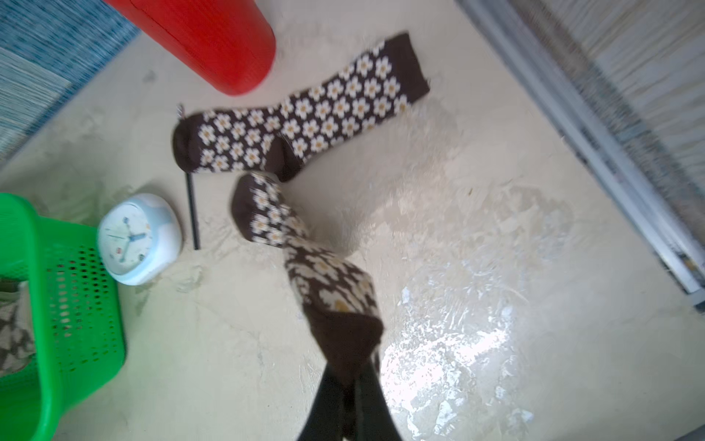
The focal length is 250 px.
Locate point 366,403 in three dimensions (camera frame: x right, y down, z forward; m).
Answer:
(0.005, 0.046, 0.066)

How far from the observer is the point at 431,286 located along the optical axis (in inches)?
10.39

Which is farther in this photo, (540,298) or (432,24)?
(432,24)

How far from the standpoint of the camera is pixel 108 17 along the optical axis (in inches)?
14.46

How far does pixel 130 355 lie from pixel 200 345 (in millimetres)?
114

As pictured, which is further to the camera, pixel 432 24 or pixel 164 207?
pixel 164 207

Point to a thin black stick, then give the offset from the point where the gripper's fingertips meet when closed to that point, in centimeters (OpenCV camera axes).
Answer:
[193, 214], offset (-20.7, -5.6, 23.5)

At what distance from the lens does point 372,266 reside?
278mm

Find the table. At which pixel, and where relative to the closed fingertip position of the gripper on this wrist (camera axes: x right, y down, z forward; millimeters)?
(476, 214), offset (133, -55, 164)

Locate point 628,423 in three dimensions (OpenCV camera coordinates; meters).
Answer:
(0.252, 0.172, 0.222)

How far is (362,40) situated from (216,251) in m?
0.306

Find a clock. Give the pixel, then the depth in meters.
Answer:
(134, 237), 0.313 meters

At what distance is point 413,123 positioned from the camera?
280 mm

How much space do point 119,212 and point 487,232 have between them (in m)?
0.442

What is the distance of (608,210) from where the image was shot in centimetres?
23.6

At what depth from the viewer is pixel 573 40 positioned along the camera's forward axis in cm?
25.5

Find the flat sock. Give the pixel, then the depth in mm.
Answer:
[305,111], 304 mm

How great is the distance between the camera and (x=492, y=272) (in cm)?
25.2

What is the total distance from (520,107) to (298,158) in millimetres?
247

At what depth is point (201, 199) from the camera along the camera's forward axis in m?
0.332

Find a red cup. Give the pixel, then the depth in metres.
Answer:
(213, 37), 0.252 metres

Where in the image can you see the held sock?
[327,282]

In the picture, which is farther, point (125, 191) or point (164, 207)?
point (125, 191)
